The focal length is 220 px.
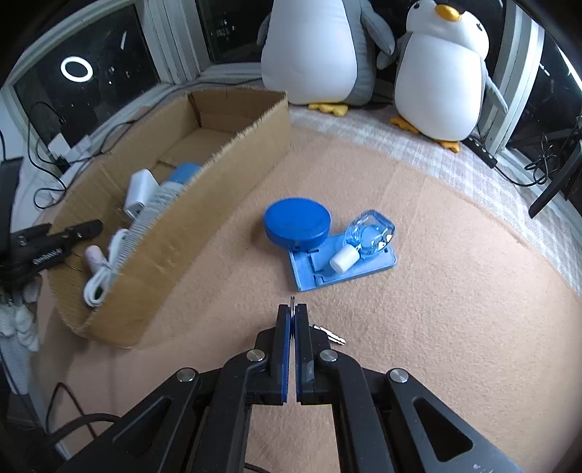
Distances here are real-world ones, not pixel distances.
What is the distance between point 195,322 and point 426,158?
28.9 cm

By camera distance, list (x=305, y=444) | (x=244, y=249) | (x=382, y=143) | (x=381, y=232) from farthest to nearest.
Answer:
1. (x=382, y=143)
2. (x=244, y=249)
3. (x=381, y=232)
4. (x=305, y=444)

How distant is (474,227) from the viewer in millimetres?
166

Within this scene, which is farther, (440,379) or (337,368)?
(440,379)

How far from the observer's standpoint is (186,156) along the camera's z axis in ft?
0.75

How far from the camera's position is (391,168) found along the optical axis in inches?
8.06

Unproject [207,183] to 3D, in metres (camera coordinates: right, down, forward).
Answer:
(-0.056, -0.045, 0.135)

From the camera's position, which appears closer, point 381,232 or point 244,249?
point 381,232

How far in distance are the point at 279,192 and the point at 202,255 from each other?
3.40 inches

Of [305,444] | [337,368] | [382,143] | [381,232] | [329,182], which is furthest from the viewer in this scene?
[382,143]

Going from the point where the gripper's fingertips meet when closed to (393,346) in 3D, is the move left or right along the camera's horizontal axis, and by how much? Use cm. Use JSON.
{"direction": "right", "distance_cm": 6.6}

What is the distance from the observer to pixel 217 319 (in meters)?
0.15

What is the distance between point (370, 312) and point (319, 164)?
14.8cm

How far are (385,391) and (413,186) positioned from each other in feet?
0.63

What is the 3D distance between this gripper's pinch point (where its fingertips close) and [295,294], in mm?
25

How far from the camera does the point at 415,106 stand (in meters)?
0.20

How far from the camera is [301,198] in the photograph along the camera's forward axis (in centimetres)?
17.7

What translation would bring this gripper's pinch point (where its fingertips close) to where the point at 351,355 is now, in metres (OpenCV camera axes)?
(0.037, 0.030, 0.001)

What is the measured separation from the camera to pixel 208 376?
69 mm

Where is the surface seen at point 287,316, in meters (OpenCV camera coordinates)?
(-0.002, 0.031, 0.106)

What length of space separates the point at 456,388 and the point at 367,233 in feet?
0.45

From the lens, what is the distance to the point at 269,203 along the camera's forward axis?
0.19 m

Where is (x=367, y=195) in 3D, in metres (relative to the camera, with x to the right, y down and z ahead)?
(0.067, -0.051, 0.190)

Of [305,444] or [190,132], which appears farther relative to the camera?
[190,132]

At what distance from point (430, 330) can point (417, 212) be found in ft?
0.34

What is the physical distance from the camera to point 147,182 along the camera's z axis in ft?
0.58

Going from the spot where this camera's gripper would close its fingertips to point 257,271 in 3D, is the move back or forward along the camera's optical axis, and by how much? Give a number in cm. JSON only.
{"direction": "forward", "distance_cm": 3.4}
